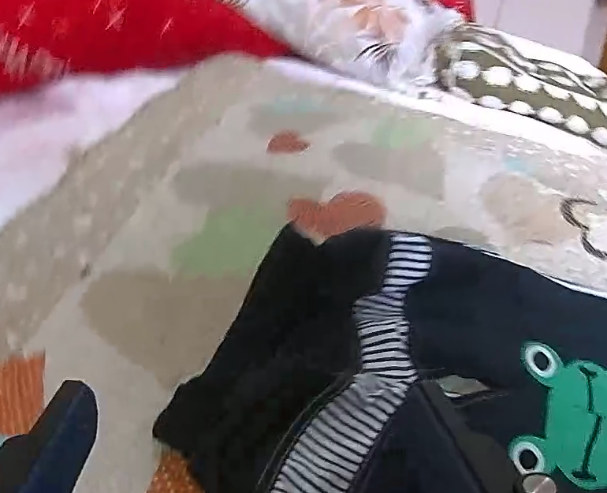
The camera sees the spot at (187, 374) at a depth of 0.292 meters.
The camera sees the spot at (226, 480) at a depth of 0.220 meters.
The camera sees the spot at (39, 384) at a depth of 0.265 meters.
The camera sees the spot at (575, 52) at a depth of 1.832 meters.
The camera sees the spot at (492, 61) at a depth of 0.677 meters.
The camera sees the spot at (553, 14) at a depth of 1.765 meters.
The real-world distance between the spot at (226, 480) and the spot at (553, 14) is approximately 2.244 meters.
